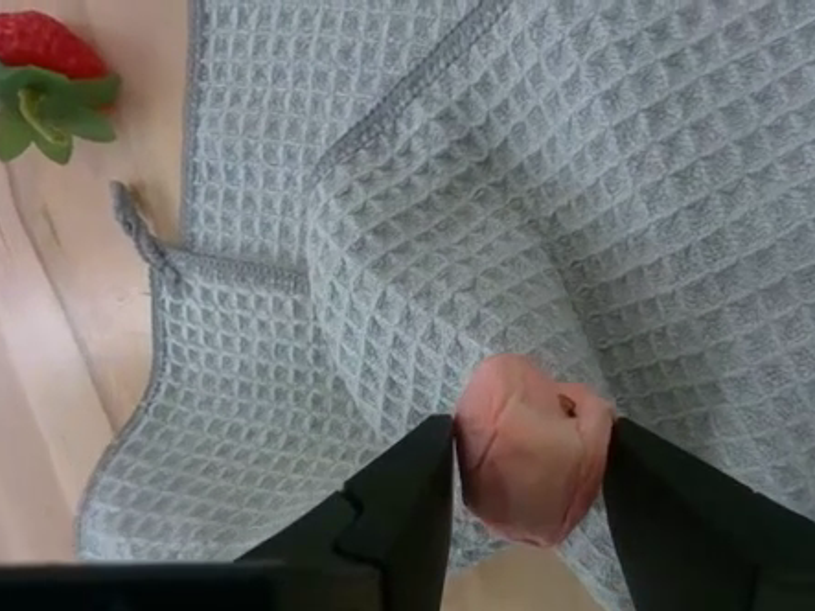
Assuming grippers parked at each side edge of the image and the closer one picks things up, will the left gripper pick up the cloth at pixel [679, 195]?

no

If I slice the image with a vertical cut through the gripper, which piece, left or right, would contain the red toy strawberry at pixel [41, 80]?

left

